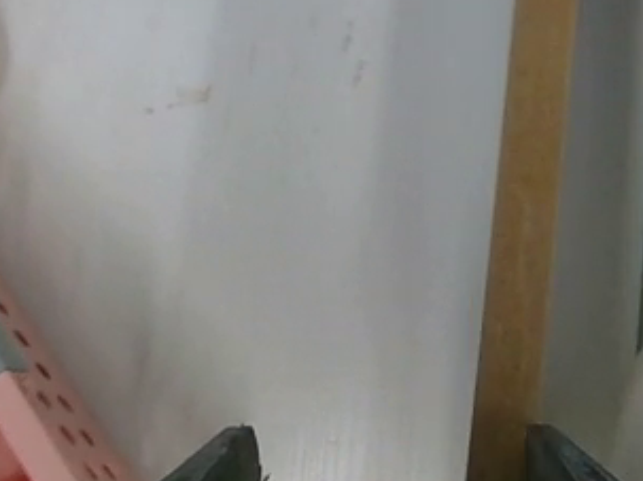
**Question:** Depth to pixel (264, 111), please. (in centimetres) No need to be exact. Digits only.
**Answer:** 33

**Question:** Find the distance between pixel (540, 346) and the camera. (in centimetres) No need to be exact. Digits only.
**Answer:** 15

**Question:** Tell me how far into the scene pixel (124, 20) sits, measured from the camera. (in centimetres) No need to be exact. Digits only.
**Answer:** 36

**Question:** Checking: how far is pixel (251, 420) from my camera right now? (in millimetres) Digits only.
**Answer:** 305

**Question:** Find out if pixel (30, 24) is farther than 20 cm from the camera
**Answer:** Yes

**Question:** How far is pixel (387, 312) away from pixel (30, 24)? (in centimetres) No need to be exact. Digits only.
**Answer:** 19

